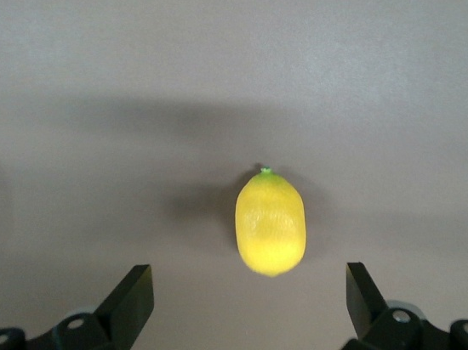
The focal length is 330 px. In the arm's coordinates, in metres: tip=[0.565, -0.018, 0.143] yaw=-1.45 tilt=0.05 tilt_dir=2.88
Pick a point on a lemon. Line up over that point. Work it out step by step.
Lemon: at (271, 220)
Going straight down, the gripper lands at: (258, 207)
Gap right in the picture ≈ 0.009 m
Gap up in the picture ≈ -0.009 m
Picture right, in the arm's axes = (cos(yaw), sin(yaw)) = (cos(-1.45), sin(-1.45)) = (0.121, -0.993)
Picture up, in the arm's axes = (-sin(yaw), cos(yaw)) = (0.993, 0.121)
Move = gap right × picture right + gap up × picture up = 0.009 × (0.121, -0.993) + (-0.009) × (0.993, 0.121) = (-0.008, -0.010) m
Target = tip + move = (0.565, -0.018) + (-0.008, -0.010) = (0.557, -0.028) m
Length of the move = √((-0.008)² + (-0.010)²) = 0.013 m
Lined up already (within 0.02 m)? 0.013 < 0.02, so yes
